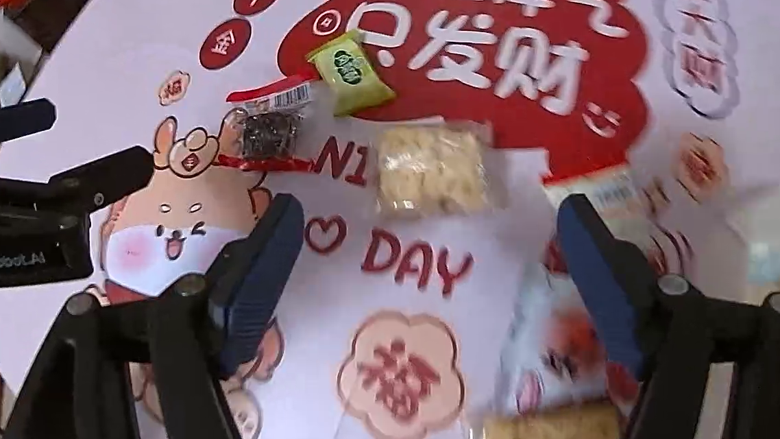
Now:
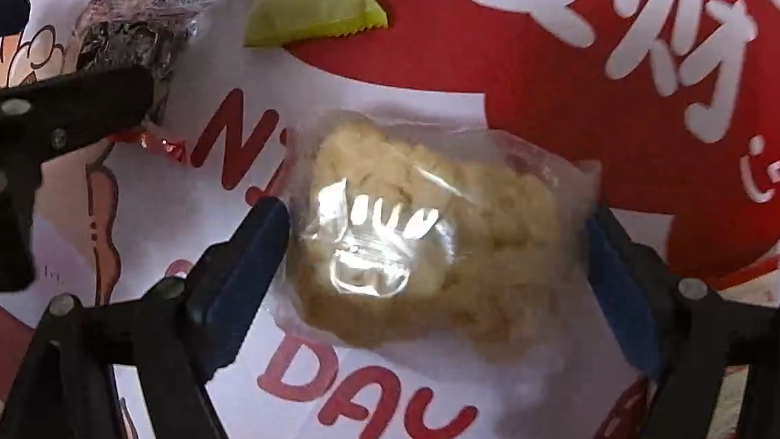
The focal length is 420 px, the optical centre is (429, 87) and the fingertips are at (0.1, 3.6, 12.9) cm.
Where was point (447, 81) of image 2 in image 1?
[425, 114]
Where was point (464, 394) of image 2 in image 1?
[462, 246]
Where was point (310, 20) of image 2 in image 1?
[361, 100]
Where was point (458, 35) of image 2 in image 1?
[426, 95]
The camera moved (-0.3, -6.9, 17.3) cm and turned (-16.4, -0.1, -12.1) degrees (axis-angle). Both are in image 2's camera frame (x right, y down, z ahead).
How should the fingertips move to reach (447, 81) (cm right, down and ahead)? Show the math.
Same point in image 1: (425, 114)
Lens distortion: small
Without the rotation = (425, 114) rotated by (16.4, 0.1, 12.1) degrees = (433, -8)
Shift in y = -8 - 81 = -89 px
Pixels from centre = -8 - 87 = -95 px
Depth = (focal length · move down - pixels from centre · move ahead) / shift = (420 · (-6.9) - (-95) · 17.3) / (-89) = (-2898 - (-1643.5)) / (-89) = -1254.5 / (-89) = 14.1 cm
Right of the camera = (x - centre x) · depth / focal length = (447 - 429) · 14.1 / 420 = 0.6 cm
Down from the camera = (y - centre y) · depth / focal length = (81 - 87) · 14.1 / 420 = -0.2 cm
Offset = (right, down, depth) - fingertips = (0.6, -0.2, 14.1) - (0.1, 3.6, 12.9) = (0.5, -3.8, 1.2) cm
Between the fingers? no
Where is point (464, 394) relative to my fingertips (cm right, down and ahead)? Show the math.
Same point in image 1: (462, 246)
Lens distortion: too large to triangulate
Depth by eye ≈ 11.0 cm
Right of the camera ≈ 1.1 cm
Down from the camera ≈ 10.0 cm
Offset = (right, down, depth) - fingertips = (1.1, 10.0, 11.0) - (0.1, 3.6, 12.9) = (1.0, 6.4, -1.9) cm
Between the fingers? no
